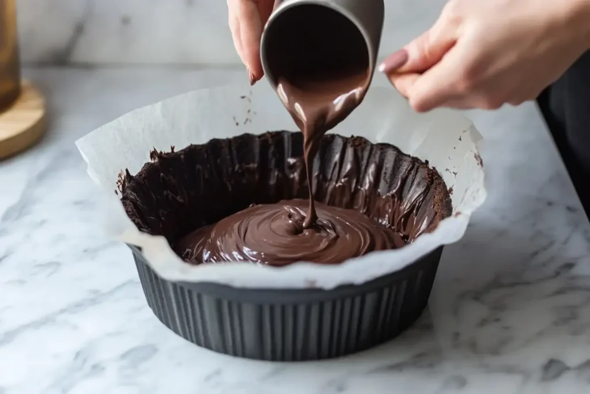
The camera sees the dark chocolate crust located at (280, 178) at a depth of 740 millimeters.
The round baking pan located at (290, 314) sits 574 millimeters from the camera.
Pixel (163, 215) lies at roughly 688 millimeters from the camera.
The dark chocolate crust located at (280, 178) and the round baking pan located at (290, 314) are 185 millimeters apart.
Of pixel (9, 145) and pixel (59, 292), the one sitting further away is pixel (9, 145).
